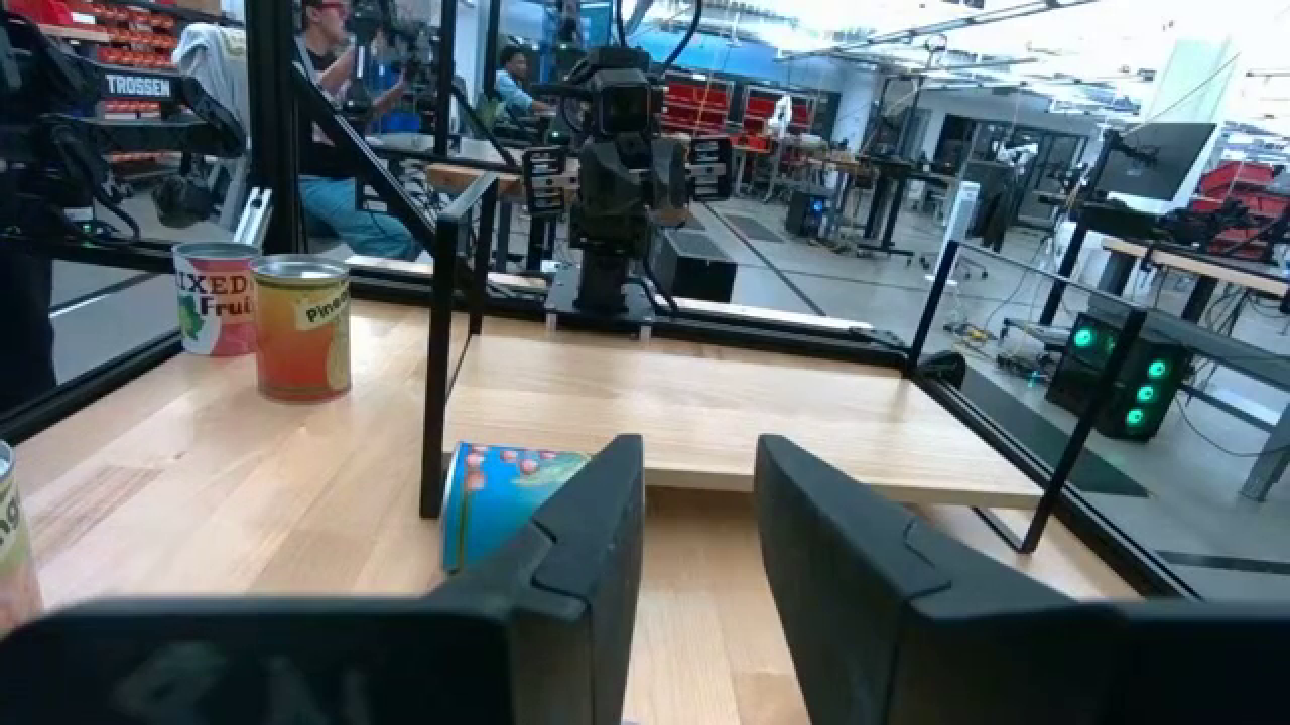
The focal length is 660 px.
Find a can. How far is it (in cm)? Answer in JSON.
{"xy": [303, 280], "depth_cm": 45.9}
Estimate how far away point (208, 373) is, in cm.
51.4
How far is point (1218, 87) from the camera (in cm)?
320.5
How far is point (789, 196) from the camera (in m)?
4.233
